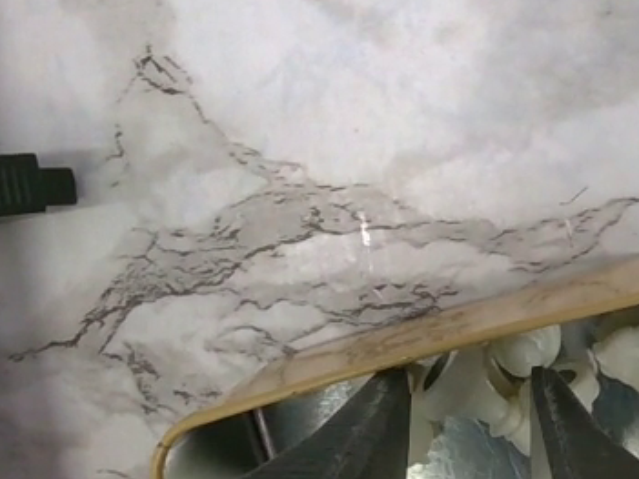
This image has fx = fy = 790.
Question: Could you estimate how far point 4,401 is from the camera?
1) 4.3 inches 2) 8.6 inches 3) 3.1 inches 4) 6.1 inches
Answer: 2)

Question: In this picture, how far from the camera is point 481,186?
1) 28.4 inches 2) 17.9 inches 3) 11.3 inches 4) 7.1 inches
Answer: 4)

Question: How far from the camera would you say point 275,407 is?
1) 7.7 inches 2) 13.2 inches
Answer: 1)

Question: From the camera, how far is point 315,401?
1) 7.5 inches 2) 3.8 inches
Answer: 1)

